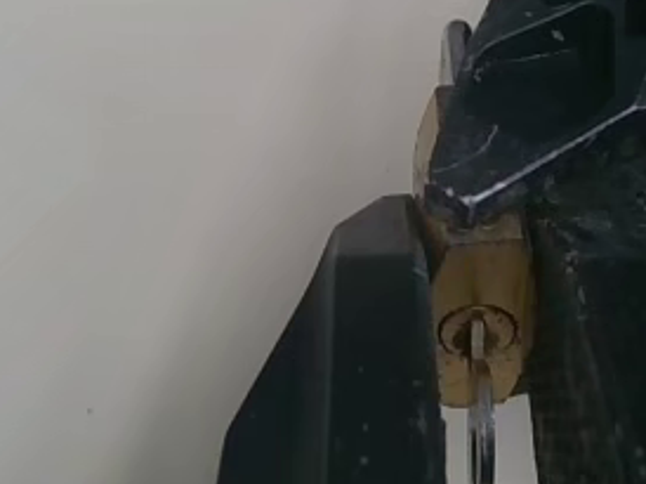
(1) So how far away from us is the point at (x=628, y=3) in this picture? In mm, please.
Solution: 89 mm
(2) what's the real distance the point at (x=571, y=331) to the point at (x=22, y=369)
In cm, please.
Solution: 16.3 cm
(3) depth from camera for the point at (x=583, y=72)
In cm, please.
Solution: 8.7 cm
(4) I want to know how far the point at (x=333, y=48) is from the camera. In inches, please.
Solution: 12.0 in
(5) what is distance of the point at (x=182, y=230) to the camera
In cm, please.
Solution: 24.4 cm
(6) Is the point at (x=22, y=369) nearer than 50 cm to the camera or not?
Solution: yes
